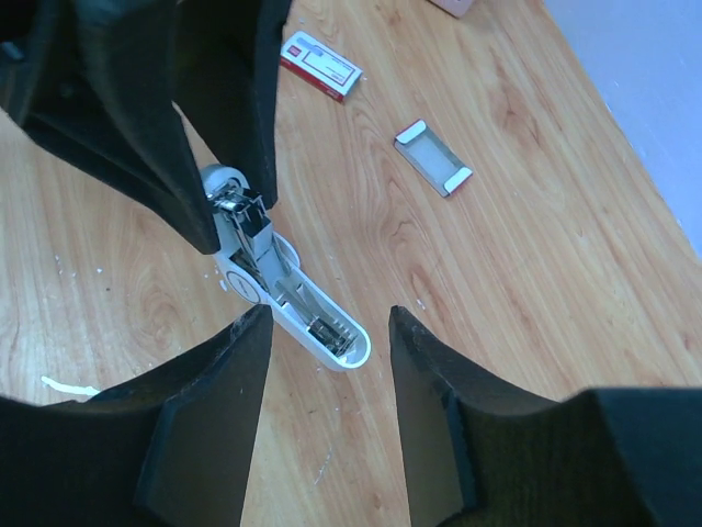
Does the extended centerline of the gripper come within 2 centimetres of the small white box near x=305, y=55? Answer yes or no.
Answer: No
